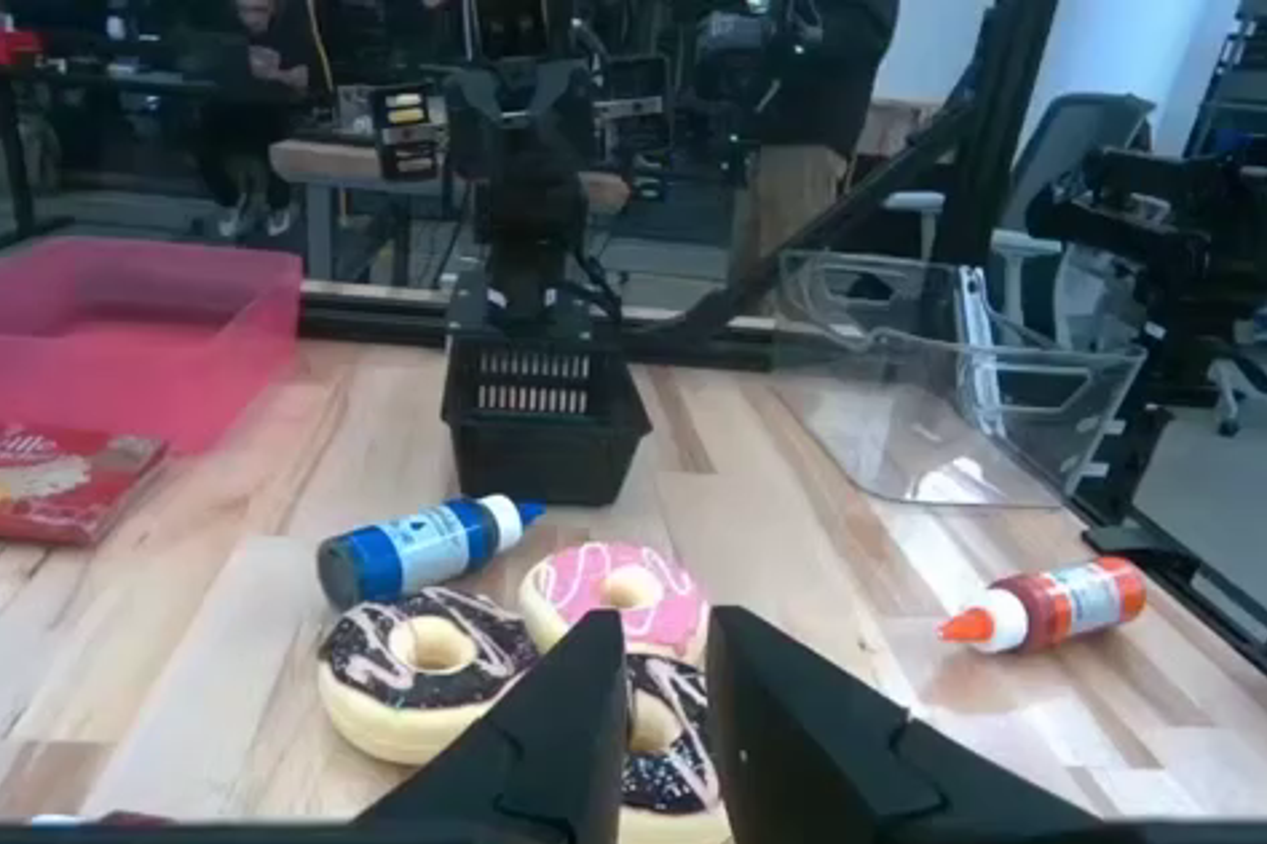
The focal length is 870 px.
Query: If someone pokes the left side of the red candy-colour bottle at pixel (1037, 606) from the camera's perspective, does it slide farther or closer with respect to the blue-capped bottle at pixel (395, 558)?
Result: farther
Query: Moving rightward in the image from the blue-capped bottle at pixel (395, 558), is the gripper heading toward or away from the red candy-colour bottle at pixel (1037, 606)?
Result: toward
